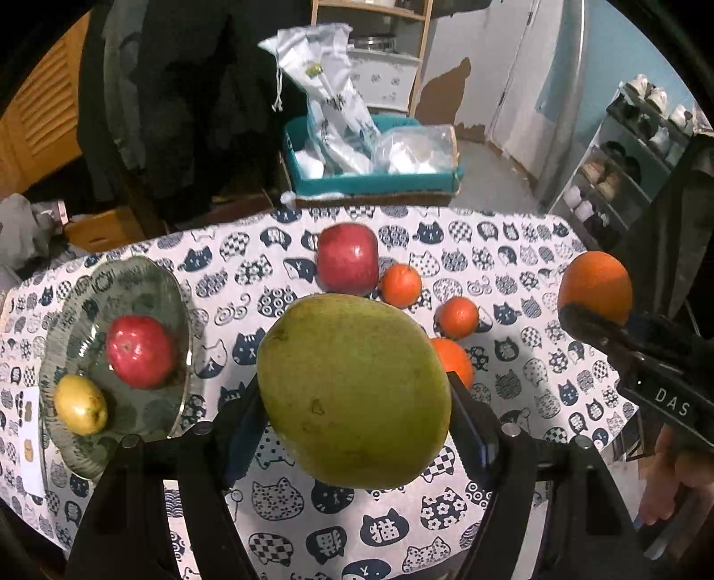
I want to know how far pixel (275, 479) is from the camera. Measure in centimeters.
17.4 centimeters or so.
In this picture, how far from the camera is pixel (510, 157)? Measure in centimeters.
Approximately 143.0 centimeters.
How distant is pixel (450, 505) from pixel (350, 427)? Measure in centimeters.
Roughly 19.4 centimeters.
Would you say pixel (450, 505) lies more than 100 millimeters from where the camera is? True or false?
true
